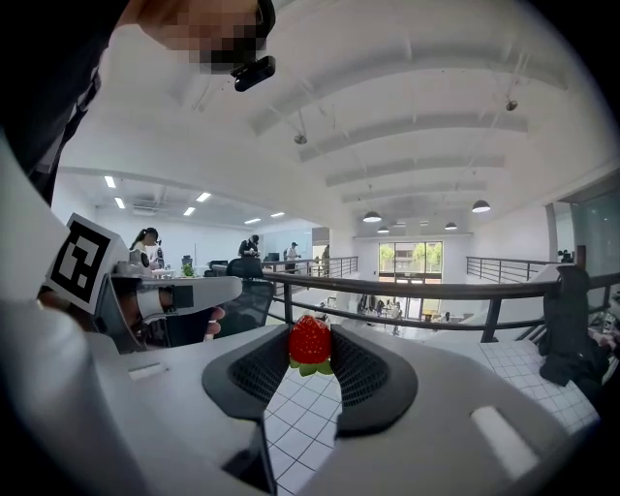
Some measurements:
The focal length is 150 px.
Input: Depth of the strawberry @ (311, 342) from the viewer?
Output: 0.09m
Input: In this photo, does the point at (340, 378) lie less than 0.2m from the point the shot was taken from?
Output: yep
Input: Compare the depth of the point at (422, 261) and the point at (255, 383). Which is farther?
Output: the point at (422, 261)
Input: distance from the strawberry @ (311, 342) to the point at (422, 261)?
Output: 7.53m
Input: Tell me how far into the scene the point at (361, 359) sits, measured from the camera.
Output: 0.07m
